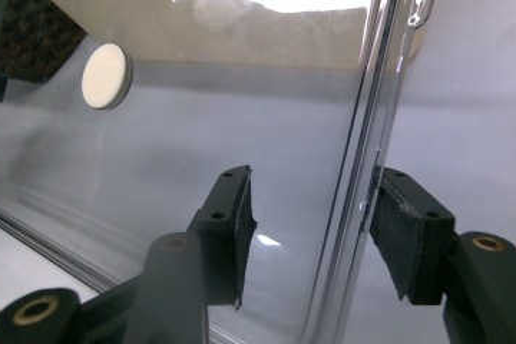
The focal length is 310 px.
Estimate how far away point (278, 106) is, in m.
0.20
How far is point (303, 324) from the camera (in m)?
0.13
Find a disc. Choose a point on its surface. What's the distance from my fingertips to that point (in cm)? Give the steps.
Where the fingertips would meet: pixel (307, 195), depth ≈ 11.2 cm
Disc: pixel (106, 76), depth ≈ 26.0 cm
Forward = object depth − fingertip depth = 26.0 − 11.2 = 14.8 cm
Right of the fingertips ≈ -15.7 cm
Down from the fingertips ≈ -8.9 cm
Total distance = √(forward² + right² + down²) = √(14.8² + (-15.7)² + (-8.9)²) = 23.3 cm
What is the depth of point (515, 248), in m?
0.07
